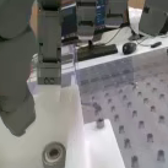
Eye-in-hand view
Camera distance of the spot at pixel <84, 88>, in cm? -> Approx. 34.3 centimetres
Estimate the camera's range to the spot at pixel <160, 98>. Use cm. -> Approx. 24.2 centimetres
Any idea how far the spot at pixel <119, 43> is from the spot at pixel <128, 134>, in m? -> Approx. 0.992 metres
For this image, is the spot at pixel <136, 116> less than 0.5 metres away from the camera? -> Yes
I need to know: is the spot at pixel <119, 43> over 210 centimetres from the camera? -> No
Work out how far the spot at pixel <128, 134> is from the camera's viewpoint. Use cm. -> Approx. 18.9 centimetres
